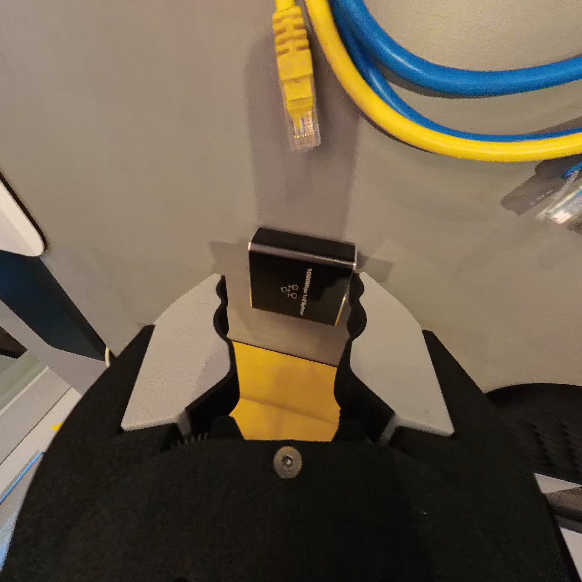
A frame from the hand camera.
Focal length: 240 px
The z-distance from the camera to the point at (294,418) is 0.178 metres.
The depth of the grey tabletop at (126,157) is 0.133 metres.
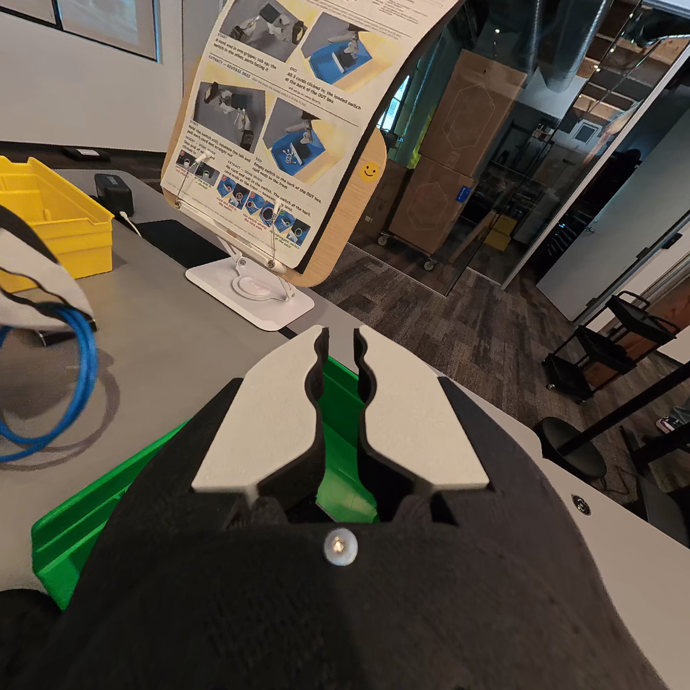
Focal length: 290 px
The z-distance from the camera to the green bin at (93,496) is 0.202 metres.
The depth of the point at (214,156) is 0.445 metres.
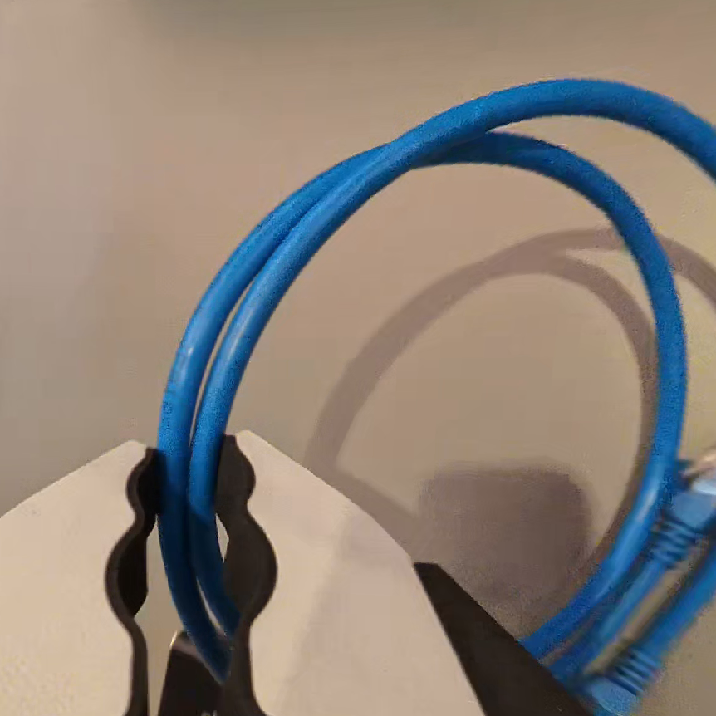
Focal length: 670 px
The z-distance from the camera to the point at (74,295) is 0.283 metres.
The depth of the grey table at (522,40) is 0.234 metres.
